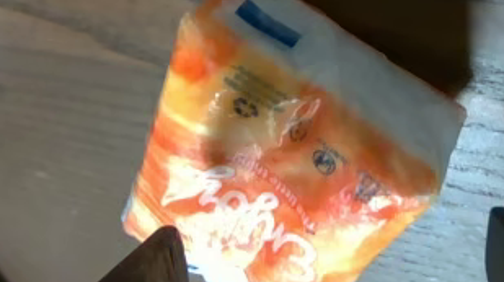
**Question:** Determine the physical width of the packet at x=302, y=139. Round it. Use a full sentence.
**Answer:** Width-wise, the packet at x=302, y=139 comes in at 2 inches.

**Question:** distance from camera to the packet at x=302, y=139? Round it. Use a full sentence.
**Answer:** The depth of the packet at x=302, y=139 is 4 inches.

